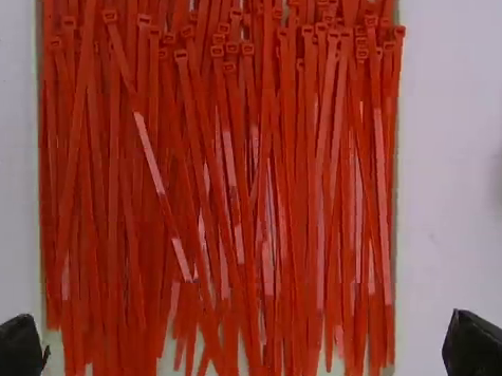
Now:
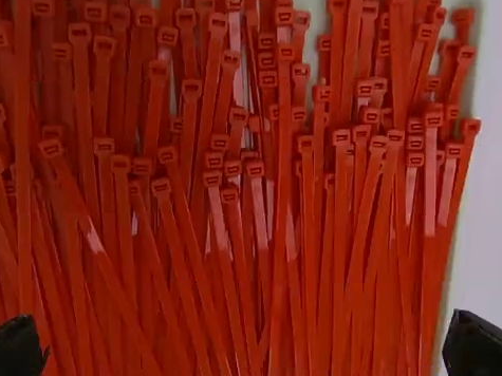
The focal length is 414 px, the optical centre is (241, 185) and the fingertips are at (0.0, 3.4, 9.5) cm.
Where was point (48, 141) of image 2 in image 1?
[108, 11]
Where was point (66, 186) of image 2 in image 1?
[115, 48]
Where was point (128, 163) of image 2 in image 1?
[160, 32]
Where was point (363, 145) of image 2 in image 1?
[323, 37]
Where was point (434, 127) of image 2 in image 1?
[373, 27]
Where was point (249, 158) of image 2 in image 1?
[244, 42]
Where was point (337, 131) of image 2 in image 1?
[304, 26]
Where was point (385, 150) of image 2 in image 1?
[338, 41]
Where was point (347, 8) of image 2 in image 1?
out of view
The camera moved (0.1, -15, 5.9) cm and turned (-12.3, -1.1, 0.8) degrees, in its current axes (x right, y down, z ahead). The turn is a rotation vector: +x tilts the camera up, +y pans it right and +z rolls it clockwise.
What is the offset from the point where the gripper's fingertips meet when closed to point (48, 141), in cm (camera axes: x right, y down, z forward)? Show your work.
Match in image 1: (108, 11)
Lens distortion: small
Corrected for the turn = (108, 11) rotated by (12.3, 1.1, -0.8) degrees = (97, -102)
Disparity in y = -102 - 141 = -243 px
Pixels from centre = -102 - 185 = -287 px
Depth = (focal length * move down - pixels from centre * move ahead) / disparity = (414 * (-15) - (-287) * 5.9) / (-243) = (-6210 - (-1693.3)) / (-243) = -4516.7 / (-243) = 18.6 cm
Right of the camera = (x - centre x) * depth / focal length = (48 - 241) * 18.6 / 414 = -8.7 cm
Down from the camera = (y - centre y) * depth / focal length = (141 - 185) * 18.6 / 414 = -2.0 cm
Offset = (right, down, depth) - fingertips = (-8.7, -2.0, 18.6) - (0.0, 3.4, 9.5) = (-8.7, -5.4, 9.1) cm
Would the fingertips close on that exact spot? no
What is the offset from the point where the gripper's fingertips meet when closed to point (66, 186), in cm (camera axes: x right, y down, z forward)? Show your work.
Match in image 1: (115, 48)
Lens distortion: small
Corrected for the turn = (115, 48) rotated by (12.3, 1.1, -0.8) degrees = (109, -57)
Disparity in y = -57 - 186 = -243 px
Pixels from centre = -57 - 185 = -242 px
Depth = (focal length * move down - pixels from centre * move ahead) / disparity = (414 * (-15) - (-242) * 5.9) / (-243) = (-6210 - (-1427.8)) / (-243) = -4782.2 / (-243) = 19.7 cm
Right of the camera = (x - centre x) * depth / focal length = (66 - 241) * 19.7 / 414 = -8.3 cm
Down from the camera = (y - centre y) * depth / focal length = (186 - 185) * 19.7 / 414 = 0.0 cm
Offset = (right, down, depth) - fingertips = (-8.3, 0.0, 19.7) - (0.0, 3.4, 9.5) = (-8.3, -3.4, 10.2) cm
Would the fingertips close on that exact spot? no
